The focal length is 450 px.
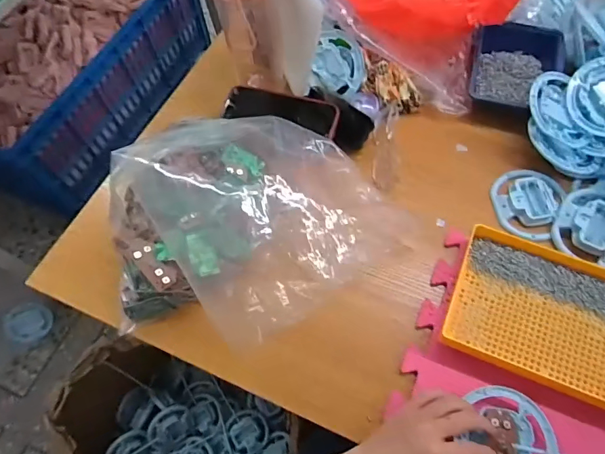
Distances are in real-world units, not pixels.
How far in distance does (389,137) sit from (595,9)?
0.404 m

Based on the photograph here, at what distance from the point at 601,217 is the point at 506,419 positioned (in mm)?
280

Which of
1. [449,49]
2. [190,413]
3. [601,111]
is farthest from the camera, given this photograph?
[190,413]

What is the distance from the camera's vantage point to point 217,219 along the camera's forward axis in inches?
21.33

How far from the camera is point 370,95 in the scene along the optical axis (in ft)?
2.100

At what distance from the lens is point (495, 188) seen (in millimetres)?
589

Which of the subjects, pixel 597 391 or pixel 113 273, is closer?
pixel 597 391

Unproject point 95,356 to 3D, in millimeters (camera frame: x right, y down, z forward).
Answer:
(-432, 273, 979)

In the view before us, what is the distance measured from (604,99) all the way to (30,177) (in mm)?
1231

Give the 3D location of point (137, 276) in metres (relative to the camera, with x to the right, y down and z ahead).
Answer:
(-0.184, 0.055, 0.517)

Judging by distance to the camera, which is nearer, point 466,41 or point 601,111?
point 601,111

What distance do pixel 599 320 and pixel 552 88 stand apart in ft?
1.017

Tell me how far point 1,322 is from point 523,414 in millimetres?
1320

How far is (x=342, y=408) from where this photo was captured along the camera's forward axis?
48.0 cm

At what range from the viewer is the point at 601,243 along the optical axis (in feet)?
1.701

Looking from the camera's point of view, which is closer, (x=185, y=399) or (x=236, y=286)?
(x=236, y=286)

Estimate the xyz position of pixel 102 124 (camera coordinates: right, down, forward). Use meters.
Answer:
(-0.572, -0.296, 1.337)

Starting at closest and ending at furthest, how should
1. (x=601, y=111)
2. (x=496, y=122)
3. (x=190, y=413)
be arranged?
(x=601, y=111)
(x=496, y=122)
(x=190, y=413)

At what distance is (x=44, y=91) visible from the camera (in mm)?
1249

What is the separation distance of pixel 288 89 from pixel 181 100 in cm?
16.4

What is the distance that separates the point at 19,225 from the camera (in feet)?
4.963

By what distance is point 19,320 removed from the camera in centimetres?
128.7

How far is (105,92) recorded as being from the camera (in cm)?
129.9
